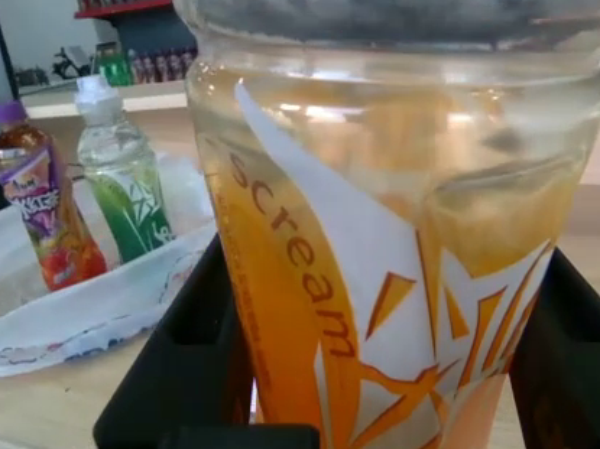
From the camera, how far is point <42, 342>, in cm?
It's 43.3 cm away.
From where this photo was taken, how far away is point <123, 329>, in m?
Roughly 0.450 m.
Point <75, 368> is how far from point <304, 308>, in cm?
About 43.8 cm.
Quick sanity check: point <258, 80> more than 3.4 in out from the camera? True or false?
False.
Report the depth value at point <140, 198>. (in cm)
Its depth is about 46.8 cm.
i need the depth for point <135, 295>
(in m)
It's about 0.456 m away.
